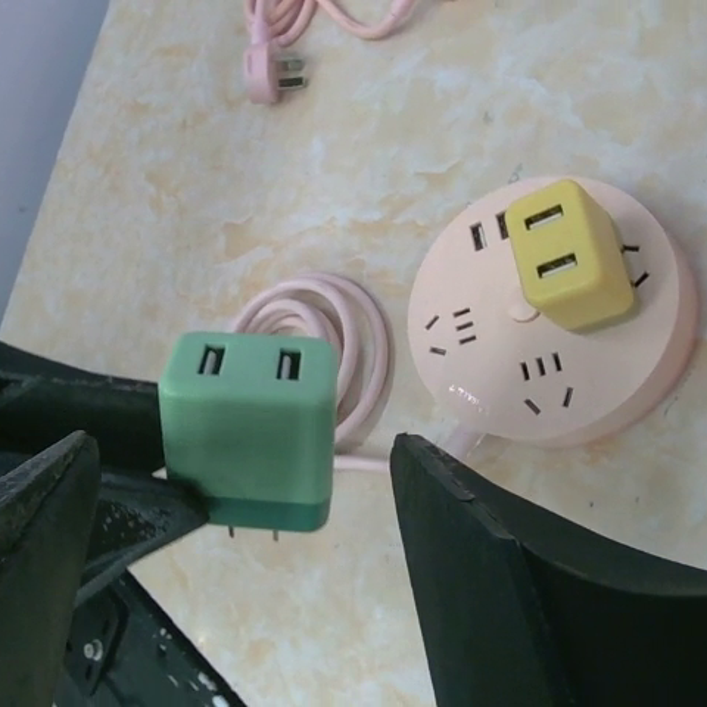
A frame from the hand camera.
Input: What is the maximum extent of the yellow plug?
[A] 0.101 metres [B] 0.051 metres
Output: B
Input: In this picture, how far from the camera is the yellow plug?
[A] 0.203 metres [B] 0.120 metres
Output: A
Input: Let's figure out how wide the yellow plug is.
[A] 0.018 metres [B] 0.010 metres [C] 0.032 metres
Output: C
